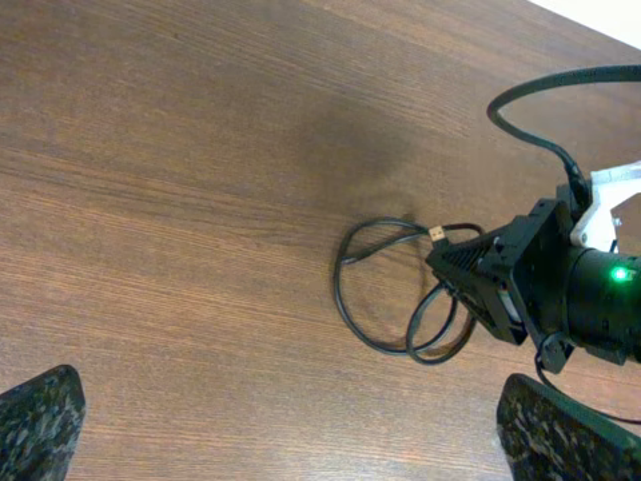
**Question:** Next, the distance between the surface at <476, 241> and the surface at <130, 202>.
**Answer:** 274 mm

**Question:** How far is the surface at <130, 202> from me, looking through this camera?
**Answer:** 352 mm

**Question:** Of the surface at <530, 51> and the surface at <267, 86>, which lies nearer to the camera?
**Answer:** the surface at <267, 86>

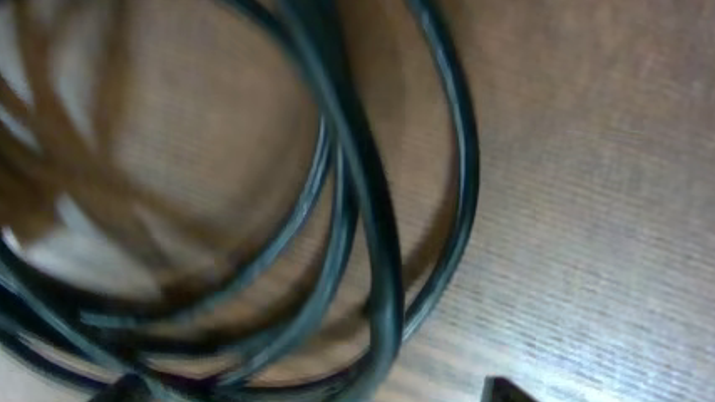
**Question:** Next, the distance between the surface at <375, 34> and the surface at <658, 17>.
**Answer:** 61 mm

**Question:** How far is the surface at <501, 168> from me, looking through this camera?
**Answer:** 138 mm

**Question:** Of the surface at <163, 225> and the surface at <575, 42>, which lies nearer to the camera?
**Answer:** the surface at <575, 42>

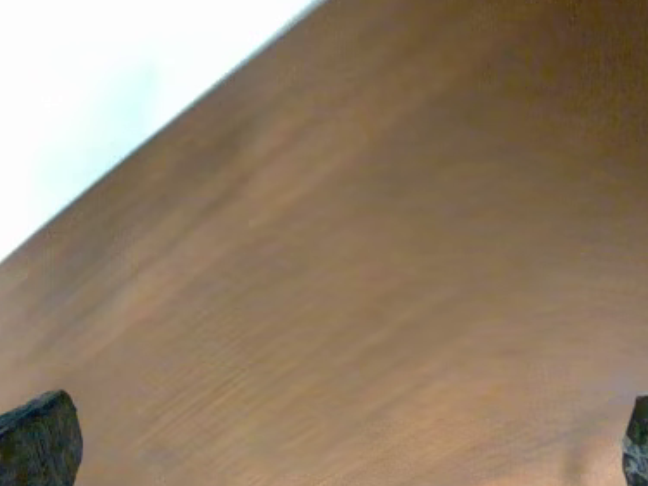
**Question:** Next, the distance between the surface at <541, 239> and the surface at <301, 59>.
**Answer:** 265 mm

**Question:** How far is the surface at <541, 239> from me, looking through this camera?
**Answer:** 408 mm

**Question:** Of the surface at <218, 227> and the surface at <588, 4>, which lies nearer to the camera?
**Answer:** the surface at <588, 4>

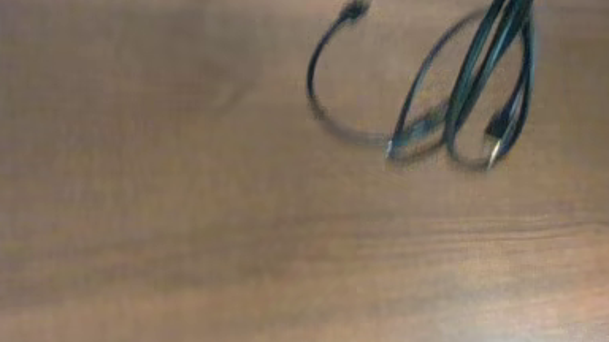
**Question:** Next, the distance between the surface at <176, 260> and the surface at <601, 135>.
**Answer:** 551 mm

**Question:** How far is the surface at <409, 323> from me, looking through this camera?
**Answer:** 491 mm

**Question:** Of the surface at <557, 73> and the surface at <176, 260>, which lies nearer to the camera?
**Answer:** the surface at <176, 260>

